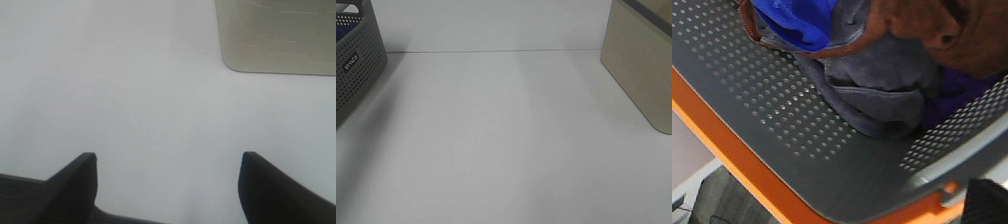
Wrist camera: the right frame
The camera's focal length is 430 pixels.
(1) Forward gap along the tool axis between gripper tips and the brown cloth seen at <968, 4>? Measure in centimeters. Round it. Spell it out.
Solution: twenty-two centimetres
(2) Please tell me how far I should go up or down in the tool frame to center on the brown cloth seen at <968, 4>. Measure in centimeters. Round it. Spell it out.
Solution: up two centimetres
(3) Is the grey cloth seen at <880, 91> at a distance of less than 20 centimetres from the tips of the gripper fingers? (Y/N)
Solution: N
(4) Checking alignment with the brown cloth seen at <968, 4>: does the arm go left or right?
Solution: right
